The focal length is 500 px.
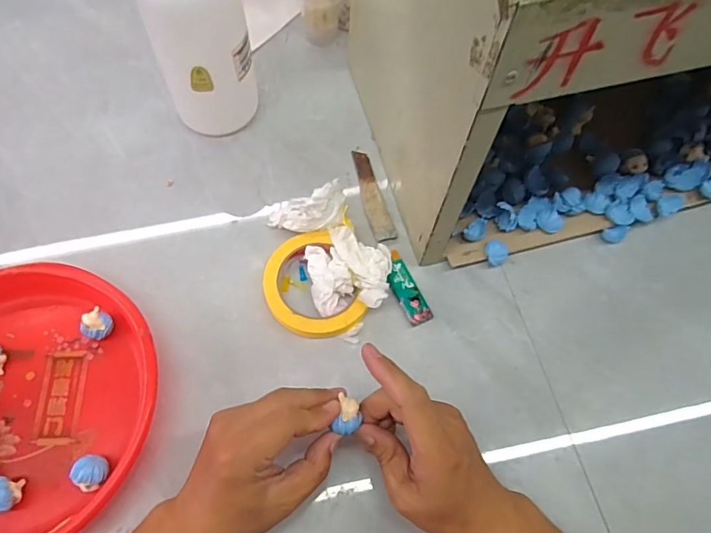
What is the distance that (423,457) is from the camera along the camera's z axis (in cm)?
32.7

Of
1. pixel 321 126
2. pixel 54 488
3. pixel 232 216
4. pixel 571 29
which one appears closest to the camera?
pixel 571 29

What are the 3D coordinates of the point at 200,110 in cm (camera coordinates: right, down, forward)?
(-16.1, -16.1, 51.7)

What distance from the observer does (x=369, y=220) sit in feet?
1.705

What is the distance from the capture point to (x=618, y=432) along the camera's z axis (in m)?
0.435

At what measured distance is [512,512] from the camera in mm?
351

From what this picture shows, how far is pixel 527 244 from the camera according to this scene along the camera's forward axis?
1.666ft

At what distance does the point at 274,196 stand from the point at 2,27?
0.445 metres

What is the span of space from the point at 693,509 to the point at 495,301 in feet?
0.755

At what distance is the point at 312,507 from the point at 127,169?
401 millimetres

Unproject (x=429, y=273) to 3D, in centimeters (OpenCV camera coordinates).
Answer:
(7.3, 0.8, 50.3)

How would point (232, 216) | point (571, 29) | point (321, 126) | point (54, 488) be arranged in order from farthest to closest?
point (321, 126) → point (232, 216) → point (54, 488) → point (571, 29)

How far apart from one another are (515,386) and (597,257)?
0.164 m

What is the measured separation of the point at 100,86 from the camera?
0.592 m

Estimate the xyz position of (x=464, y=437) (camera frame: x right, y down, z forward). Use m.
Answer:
(0.076, 0.122, 0.350)

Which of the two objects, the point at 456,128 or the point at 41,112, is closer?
the point at 456,128

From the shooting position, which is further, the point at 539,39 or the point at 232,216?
the point at 232,216

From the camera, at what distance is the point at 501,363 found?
1.524 ft

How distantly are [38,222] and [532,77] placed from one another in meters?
0.489

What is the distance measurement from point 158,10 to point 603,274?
480mm

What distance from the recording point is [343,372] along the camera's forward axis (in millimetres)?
450

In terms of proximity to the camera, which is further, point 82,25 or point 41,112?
point 82,25

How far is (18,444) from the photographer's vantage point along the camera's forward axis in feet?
1.319
